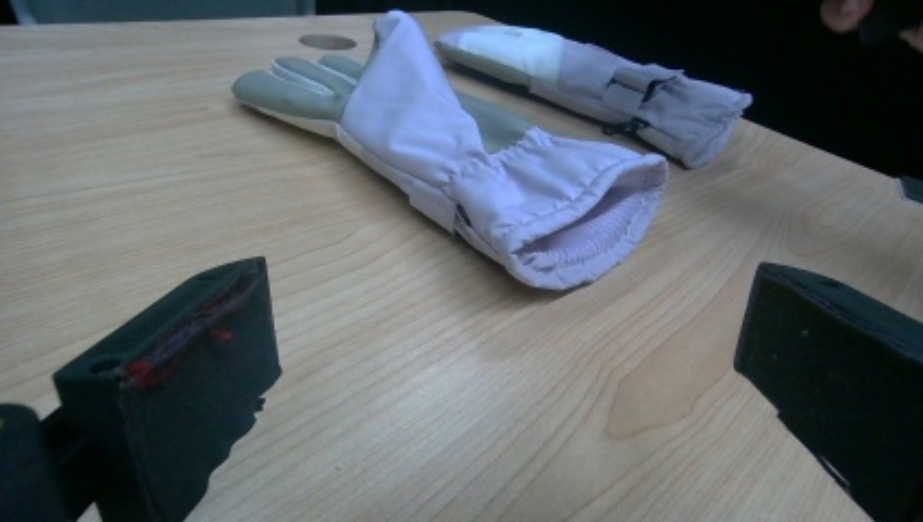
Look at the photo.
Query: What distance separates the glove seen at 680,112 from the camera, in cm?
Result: Roughly 31.1 centimetres.
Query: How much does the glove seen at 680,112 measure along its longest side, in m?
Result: Roughly 0.236 metres.
